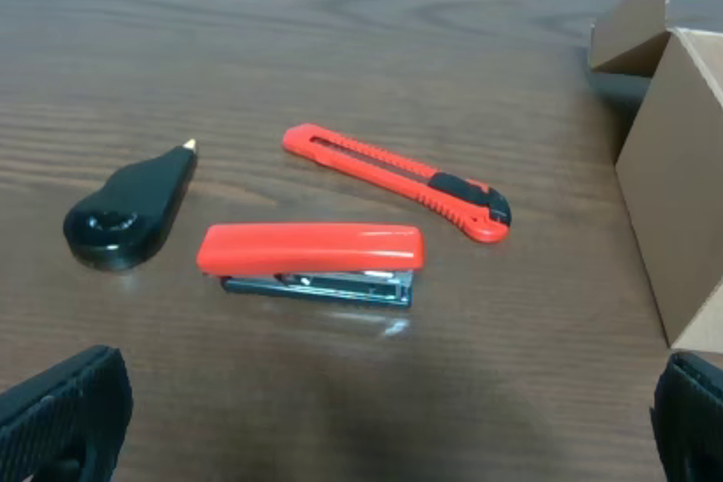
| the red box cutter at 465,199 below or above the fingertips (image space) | above |
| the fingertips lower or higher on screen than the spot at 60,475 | higher |
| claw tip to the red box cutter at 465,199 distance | 23 centimeters |
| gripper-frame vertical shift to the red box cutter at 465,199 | 8 centimeters down |
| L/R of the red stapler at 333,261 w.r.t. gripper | left |
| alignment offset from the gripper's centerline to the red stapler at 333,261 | 2 centimeters left; 7 centimeters down |
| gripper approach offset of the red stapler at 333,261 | 14 centimeters |
